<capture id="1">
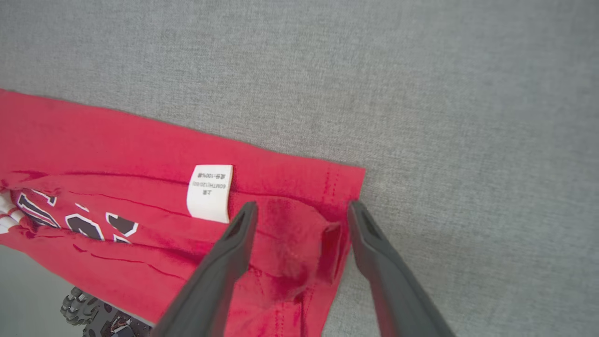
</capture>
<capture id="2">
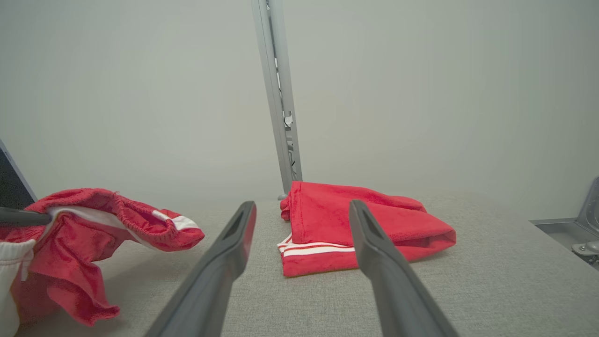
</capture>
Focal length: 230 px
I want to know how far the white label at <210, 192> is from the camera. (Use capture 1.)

The depth of the white label at <210, 192> is 121 mm.

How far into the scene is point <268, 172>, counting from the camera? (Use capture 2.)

Measured from the camera, point <268, 172> is 743 mm away.

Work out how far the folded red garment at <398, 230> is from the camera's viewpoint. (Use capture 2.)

The z-distance from the camera to the folded red garment at <398, 230> is 283 mm.

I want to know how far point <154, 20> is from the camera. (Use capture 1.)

From the lens, point <154, 20> is about 138 mm away.

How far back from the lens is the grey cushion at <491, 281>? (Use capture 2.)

From the lens, the grey cushion at <491, 281> is about 237 mm away.

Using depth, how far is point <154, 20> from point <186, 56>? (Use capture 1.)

The distance from point <154, 20> to point <186, 56> is 36 mm.

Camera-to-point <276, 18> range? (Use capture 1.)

The estimated depth of point <276, 18> from the camera is 118 mm.

